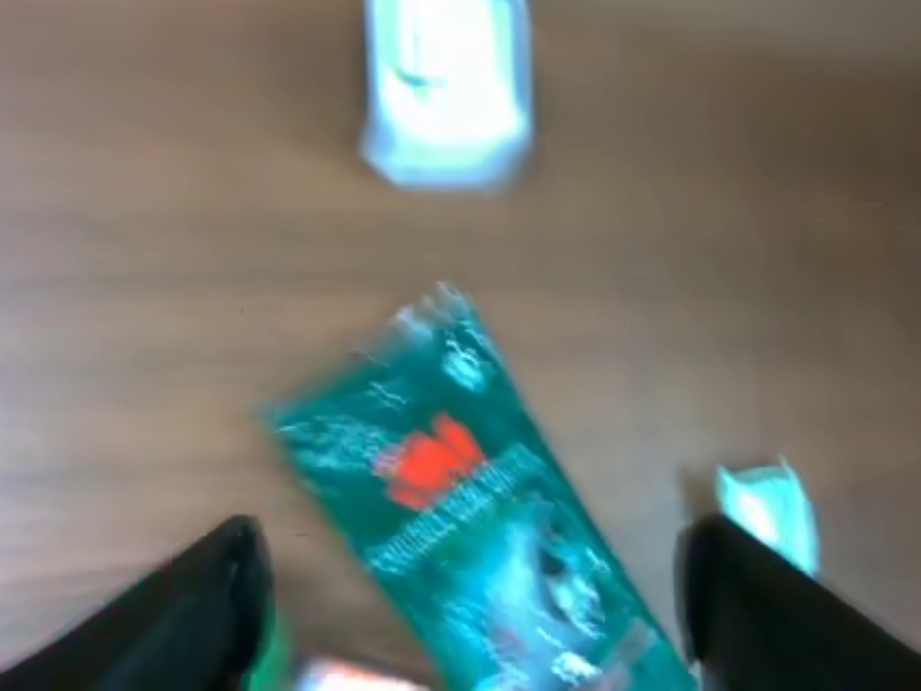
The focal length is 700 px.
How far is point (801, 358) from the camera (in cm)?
55.0
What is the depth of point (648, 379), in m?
0.49
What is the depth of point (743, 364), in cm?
52.6
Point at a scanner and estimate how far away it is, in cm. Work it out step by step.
Location: (446, 57)
Edge pixels: (366, 57), (532, 57)
Apparent size = 532 − 366 = 166 px
Real size ≈ 10.6 cm
Depth = focal length × real size / apparent size = 700 × 10.6 / 166 = 44.7 cm
